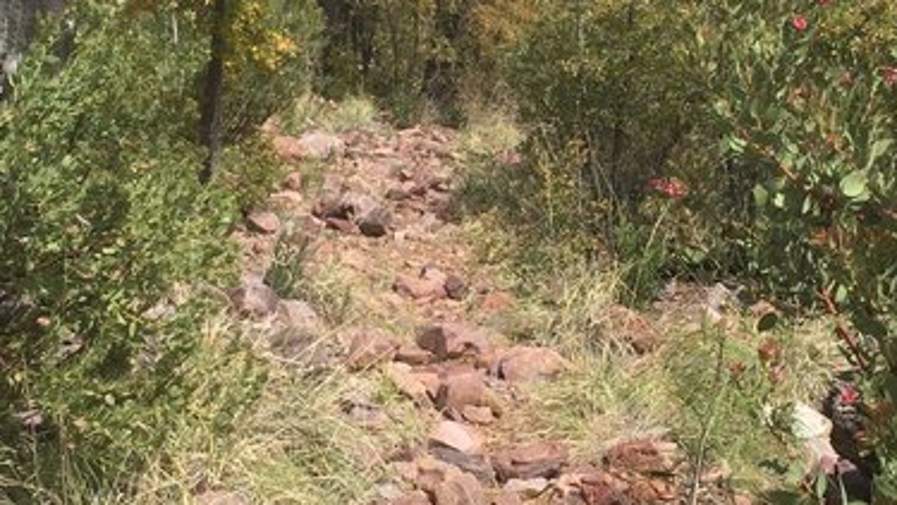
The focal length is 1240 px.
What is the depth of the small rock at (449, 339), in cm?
614.1
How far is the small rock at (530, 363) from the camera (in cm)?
596.9
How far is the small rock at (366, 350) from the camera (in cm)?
574.6
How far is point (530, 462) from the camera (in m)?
5.020
